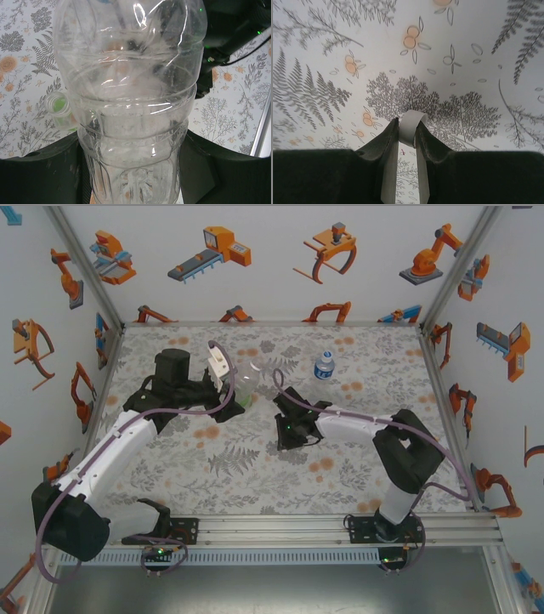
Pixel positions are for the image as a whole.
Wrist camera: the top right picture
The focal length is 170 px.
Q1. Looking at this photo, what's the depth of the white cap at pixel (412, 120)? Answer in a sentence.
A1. I'd say 0.138 meters.

